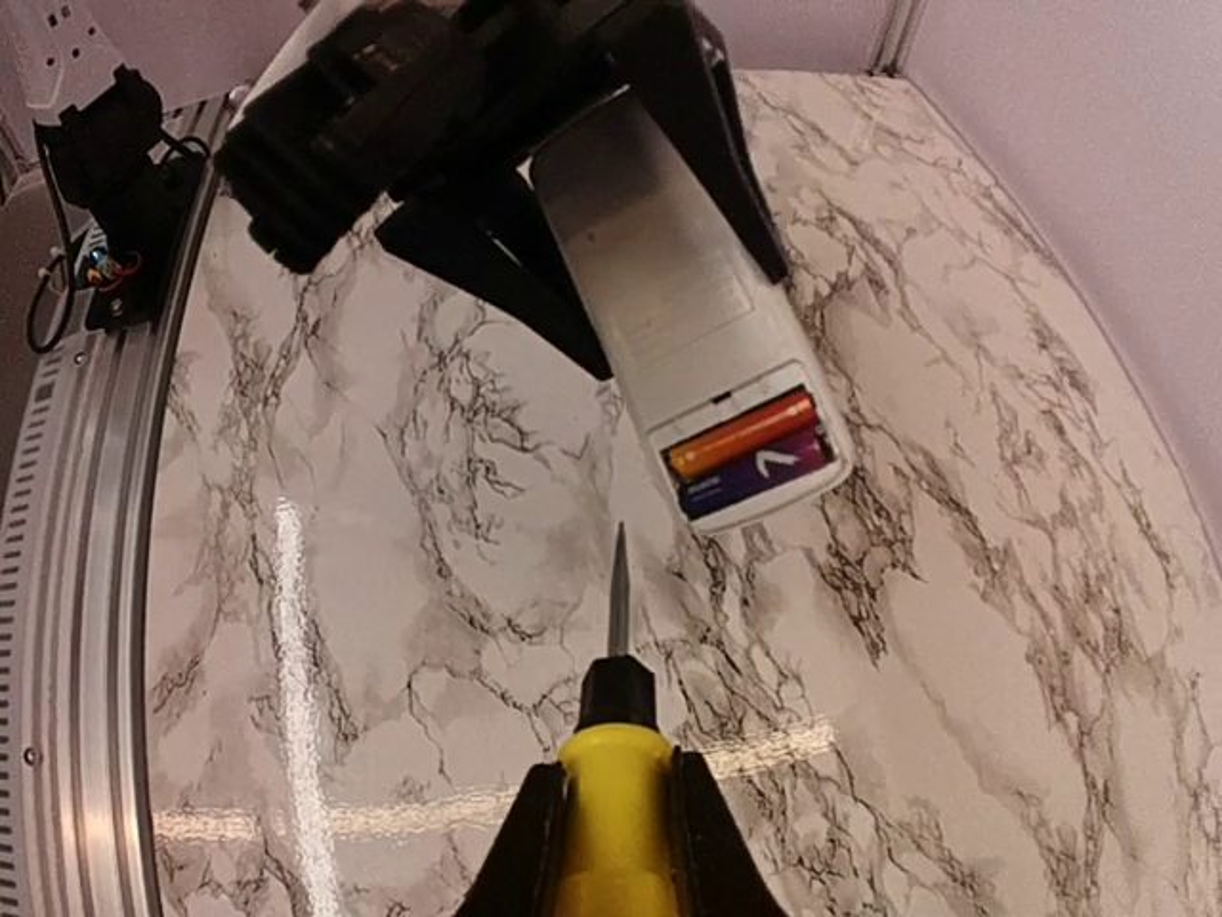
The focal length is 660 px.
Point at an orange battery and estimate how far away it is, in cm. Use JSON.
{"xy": [757, 428], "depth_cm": 17.2}
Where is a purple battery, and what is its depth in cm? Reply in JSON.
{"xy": [799, 453], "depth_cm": 16.9}
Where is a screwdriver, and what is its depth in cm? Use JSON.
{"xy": [617, 874], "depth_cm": 7.1}
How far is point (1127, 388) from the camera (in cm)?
40.6
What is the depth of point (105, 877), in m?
0.226
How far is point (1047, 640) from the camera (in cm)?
31.1
